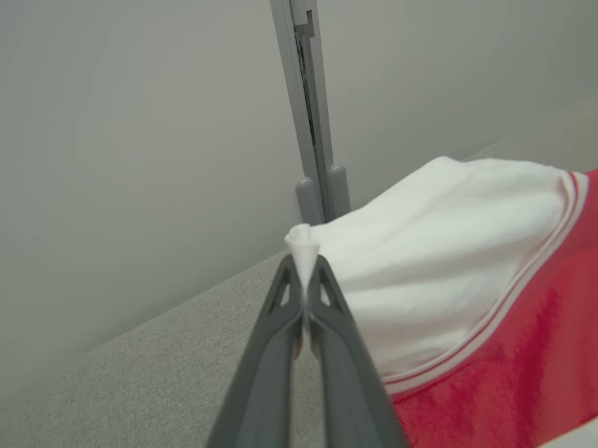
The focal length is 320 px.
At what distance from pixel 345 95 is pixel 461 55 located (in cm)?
26.4

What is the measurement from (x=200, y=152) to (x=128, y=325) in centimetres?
35.3

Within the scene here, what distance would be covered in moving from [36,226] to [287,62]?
1.379 feet

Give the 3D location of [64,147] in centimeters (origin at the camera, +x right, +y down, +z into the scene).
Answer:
(-29.3, -9.6, 40.9)

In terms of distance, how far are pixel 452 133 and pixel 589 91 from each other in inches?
21.90

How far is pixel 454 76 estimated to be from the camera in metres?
0.635

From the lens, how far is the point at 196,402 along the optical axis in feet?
0.675

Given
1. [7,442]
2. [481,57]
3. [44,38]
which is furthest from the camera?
[481,57]

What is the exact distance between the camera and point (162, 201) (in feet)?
1.649

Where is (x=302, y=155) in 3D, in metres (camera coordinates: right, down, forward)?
(0.007, -0.122, 0.580)

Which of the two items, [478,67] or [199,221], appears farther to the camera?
[478,67]

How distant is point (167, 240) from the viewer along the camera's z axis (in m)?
0.541

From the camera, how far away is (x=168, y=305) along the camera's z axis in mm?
606

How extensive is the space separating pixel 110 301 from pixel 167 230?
166 mm

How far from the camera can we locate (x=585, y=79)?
84.4cm

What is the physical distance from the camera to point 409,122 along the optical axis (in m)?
0.645

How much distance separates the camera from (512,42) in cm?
65.6

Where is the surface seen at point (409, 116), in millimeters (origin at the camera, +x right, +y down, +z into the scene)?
(221, -214, 639)

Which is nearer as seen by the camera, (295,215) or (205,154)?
(205,154)

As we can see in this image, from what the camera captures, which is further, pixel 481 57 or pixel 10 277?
pixel 481 57

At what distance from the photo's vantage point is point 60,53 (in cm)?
36.2

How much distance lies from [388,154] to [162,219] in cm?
45.2

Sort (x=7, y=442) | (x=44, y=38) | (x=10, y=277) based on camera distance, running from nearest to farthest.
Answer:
1. (x=7, y=442)
2. (x=44, y=38)
3. (x=10, y=277)
